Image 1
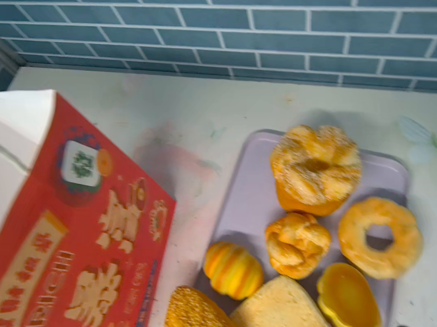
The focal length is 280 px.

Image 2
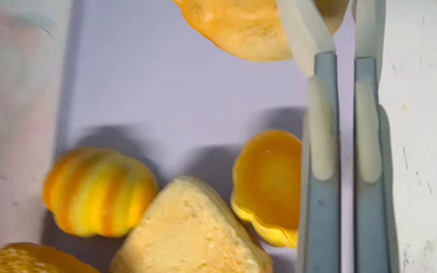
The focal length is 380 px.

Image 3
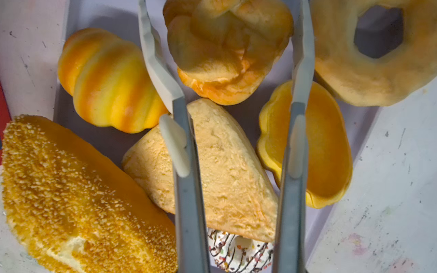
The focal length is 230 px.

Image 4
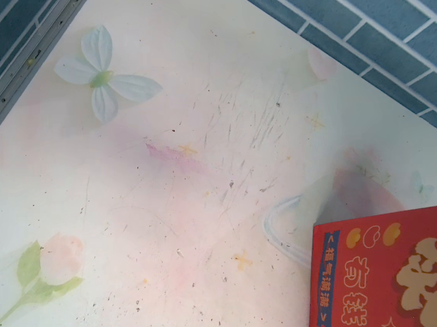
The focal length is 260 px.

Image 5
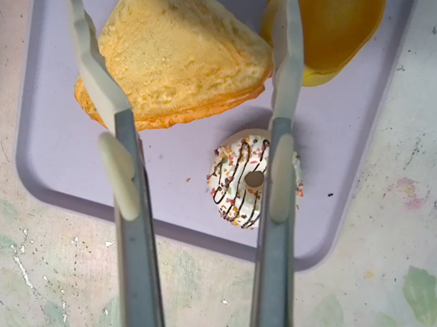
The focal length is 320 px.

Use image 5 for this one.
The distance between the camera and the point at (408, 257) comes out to 27.2 centimeters.
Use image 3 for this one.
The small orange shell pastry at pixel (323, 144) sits 16.4 centimeters from the camera.
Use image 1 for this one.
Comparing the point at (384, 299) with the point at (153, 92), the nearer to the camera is the point at (384, 299).
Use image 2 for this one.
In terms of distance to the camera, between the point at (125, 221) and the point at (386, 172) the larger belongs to the point at (125, 221).
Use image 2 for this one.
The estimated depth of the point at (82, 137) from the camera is 40.3 centimeters.
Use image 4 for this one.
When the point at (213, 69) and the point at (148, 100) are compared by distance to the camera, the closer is the point at (148, 100).
